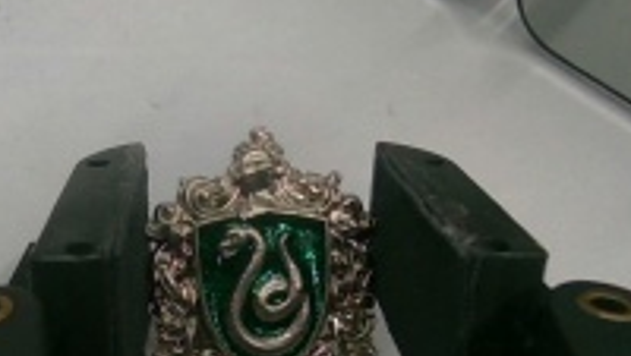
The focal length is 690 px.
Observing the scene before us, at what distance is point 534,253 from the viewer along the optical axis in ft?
0.242

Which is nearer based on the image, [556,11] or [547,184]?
[547,184]

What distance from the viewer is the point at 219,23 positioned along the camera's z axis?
0.143 metres

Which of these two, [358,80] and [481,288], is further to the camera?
[358,80]

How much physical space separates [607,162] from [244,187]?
0.080 m

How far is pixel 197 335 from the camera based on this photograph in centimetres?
9.0

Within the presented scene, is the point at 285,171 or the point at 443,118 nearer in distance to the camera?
the point at 285,171

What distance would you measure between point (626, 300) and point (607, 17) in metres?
0.104

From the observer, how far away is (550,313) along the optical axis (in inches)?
2.80

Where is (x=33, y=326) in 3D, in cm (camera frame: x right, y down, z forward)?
(-2.7, 1.4, 6.2)

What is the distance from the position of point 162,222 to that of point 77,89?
0.161 feet

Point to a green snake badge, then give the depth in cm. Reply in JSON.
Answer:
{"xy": [263, 272], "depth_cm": 9.0}

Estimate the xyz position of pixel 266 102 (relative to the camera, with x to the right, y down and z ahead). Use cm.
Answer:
(-1.0, -1.4, 13.5)

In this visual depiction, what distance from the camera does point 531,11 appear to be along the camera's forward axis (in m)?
0.158

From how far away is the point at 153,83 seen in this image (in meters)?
0.132

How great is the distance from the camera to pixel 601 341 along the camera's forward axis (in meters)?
0.067

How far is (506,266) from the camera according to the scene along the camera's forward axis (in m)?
0.073

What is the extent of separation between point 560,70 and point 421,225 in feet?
0.269
